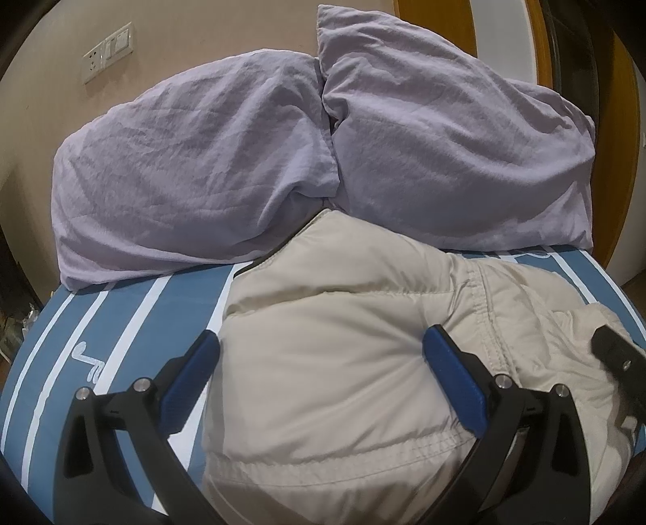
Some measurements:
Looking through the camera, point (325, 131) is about 31 centimeters away.
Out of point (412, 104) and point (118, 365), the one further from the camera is point (412, 104).
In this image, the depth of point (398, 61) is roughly 23 centimeters.
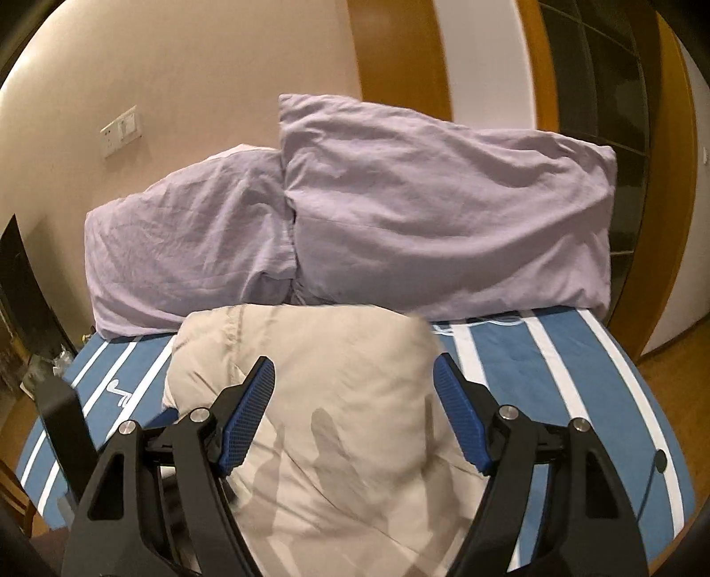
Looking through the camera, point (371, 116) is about 34 centimeters away.
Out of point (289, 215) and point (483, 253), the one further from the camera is point (289, 215).
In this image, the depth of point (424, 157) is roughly 34 centimeters.
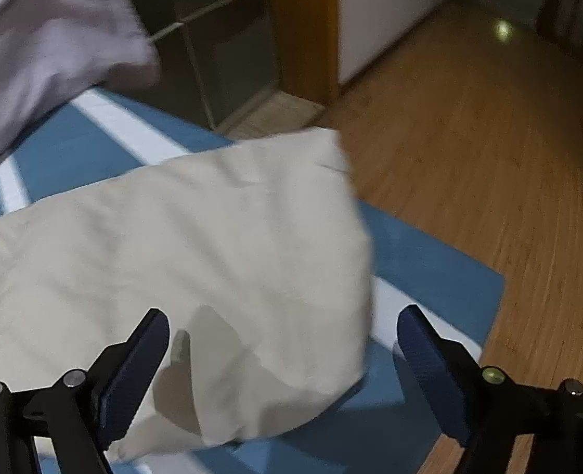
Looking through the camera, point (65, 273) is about 14 centimeters away.
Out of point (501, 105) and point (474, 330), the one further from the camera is point (501, 105).
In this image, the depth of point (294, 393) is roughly 12 centimeters.
